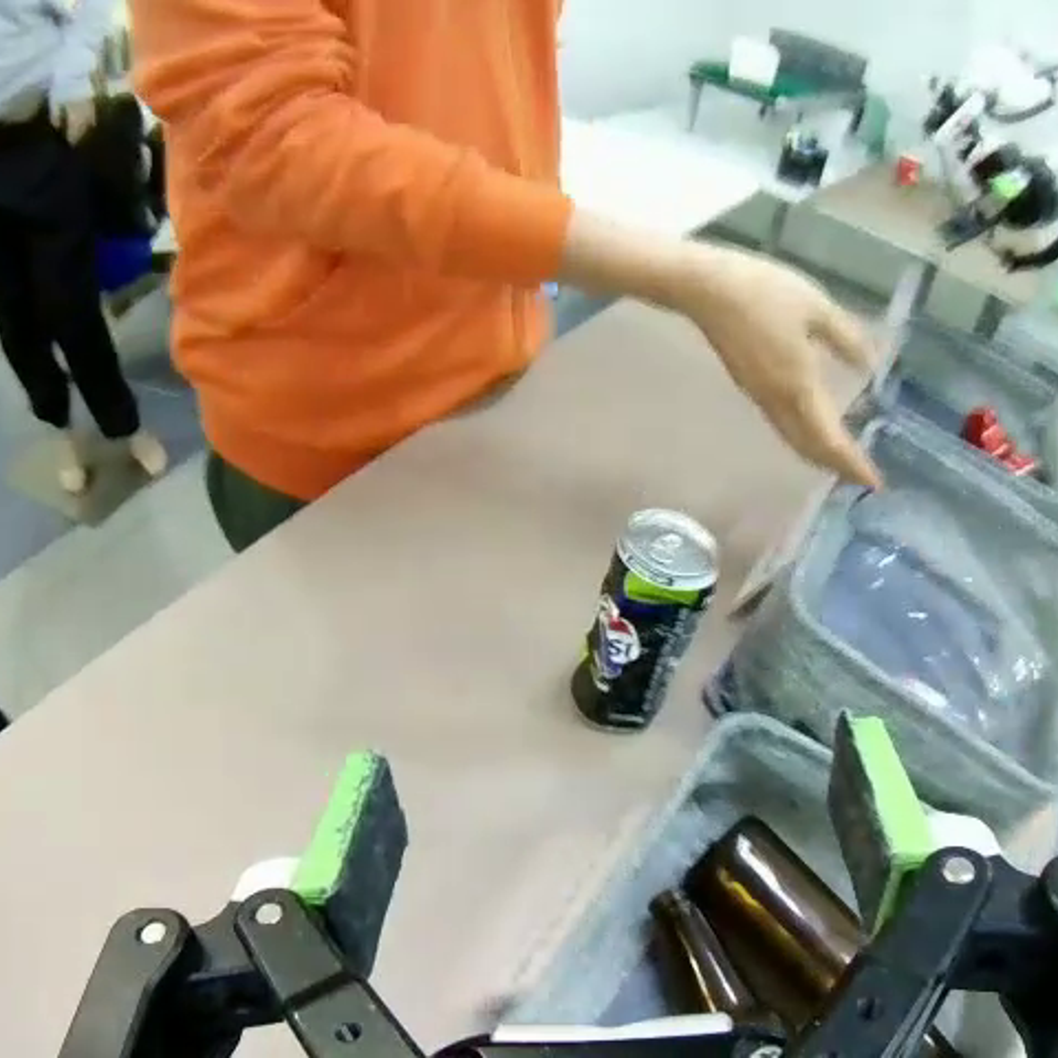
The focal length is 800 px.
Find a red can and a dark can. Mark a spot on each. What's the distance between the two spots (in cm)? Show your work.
Red can: at (988, 433), depth ≈ 70.9 cm
Dark can: at (646, 624), depth ≈ 42.3 cm
Gap across the image ≈ 47.3 cm
Depth gap = 70.9 - 42.3 = 28.6 cm
Straight-line distance = √(gap across the image² + depth gap²) = √(47.3² + 28.6²) = 55.3 cm
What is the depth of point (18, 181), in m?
1.226
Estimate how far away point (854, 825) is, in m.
0.110
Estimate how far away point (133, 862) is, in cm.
38.3
